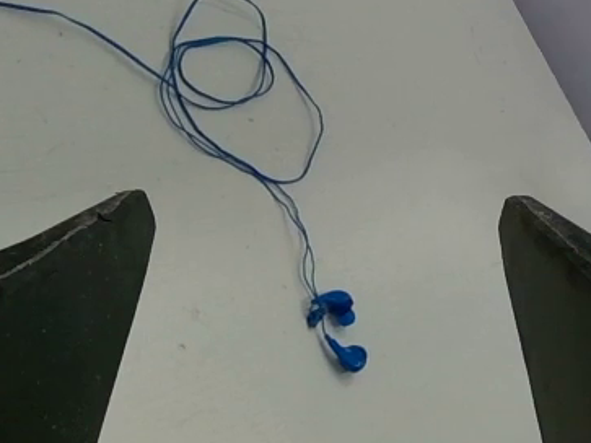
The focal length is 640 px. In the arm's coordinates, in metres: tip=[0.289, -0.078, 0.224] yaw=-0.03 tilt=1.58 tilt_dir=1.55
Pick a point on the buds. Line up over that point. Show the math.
Buds: pixel (352, 359)
Where the gripper would land: (22, 411)
Offset right in the image ≈ 0.178 m
Offset up in the image ≈ 0.064 m
Image right, in the arm's axes = (cos(yaw), sin(yaw)) = (cos(-0.03), sin(-0.03)) = (1.000, -0.030)
Image up, in the arm's axes = (-sin(yaw), cos(yaw)) = (0.030, 1.000)
Move = offset right × image right + offset up × image up = 0.178 × (1.000, -0.030) + 0.064 × (0.030, 1.000) = (0.180, 0.059) m
Target = tip + move = (0.289, -0.078) + (0.180, 0.059) = (0.469, -0.019) m
Length of the move = √(0.180² + 0.059²) = 0.189 m
Lined up already (within 0.02 m)? 0.189 ≥ 0.02, so no
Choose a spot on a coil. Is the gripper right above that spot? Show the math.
Coil: pixel (171, 77)
Where the gripper would land: (22, 411)
Offset right in the image ≈ 0.025 m
Offset up in the image ≈ 0.213 m
Image right, in the arm's axes = (cos(yaw), sin(yaw)) = (cos(-0.03), sin(-0.03)) = (1.000, -0.030)
Image up, in the arm's axes = (-sin(yaw), cos(yaw)) = (0.030, 1.000)
Move = offset right × image right + offset up × image up = 0.025 × (1.000, -0.030) + 0.213 × (0.030, 1.000) = (0.031, 0.212) m
Target = tip + move = (0.289, -0.078) + (0.031, 0.212) = (0.320, 0.134) m
Length of the move = √(0.031² + 0.212²) = 0.214 m
Lined up (within 0.02 m)? 0.214 ≥ 0.02, so no
